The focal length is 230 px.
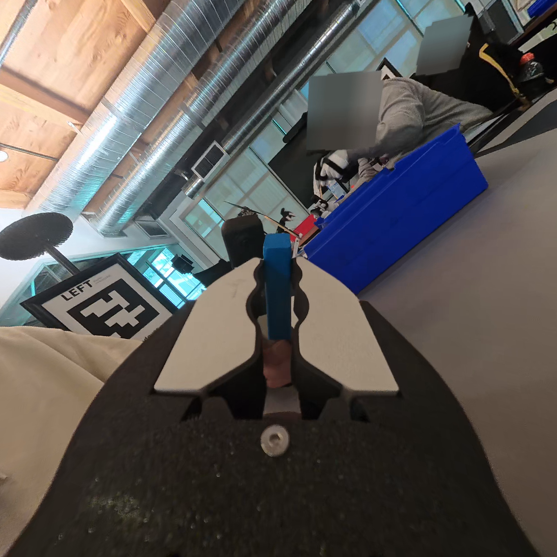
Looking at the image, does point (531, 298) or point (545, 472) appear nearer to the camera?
point (545, 472)

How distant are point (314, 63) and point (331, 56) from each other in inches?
34.15

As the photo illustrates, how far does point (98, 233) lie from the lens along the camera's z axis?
342.0 centimetres

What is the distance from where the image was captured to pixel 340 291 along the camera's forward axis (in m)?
0.099

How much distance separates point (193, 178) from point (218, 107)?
1609 millimetres

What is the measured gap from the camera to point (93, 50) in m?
2.295

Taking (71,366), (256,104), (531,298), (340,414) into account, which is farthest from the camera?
(256,104)

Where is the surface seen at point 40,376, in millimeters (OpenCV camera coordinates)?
(-336, 138, 330)

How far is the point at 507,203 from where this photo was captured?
0.280m

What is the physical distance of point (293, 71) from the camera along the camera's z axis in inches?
156.15

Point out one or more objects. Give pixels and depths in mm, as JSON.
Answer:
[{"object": "blue rectangular block", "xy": [278, 289], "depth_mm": 132}, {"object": "grey table", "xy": [482, 301], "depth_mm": 198}, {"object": "blue bin", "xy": [397, 220], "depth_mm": 357}]

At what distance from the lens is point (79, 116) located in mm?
2497

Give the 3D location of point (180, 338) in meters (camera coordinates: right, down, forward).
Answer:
(-0.032, 0.020, 0.077)

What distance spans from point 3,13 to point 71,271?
205.9 centimetres

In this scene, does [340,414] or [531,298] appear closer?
[340,414]

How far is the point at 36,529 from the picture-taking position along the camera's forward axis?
4.1 cm

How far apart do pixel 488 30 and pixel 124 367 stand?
2.783 m

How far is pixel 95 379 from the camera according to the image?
0.373 m
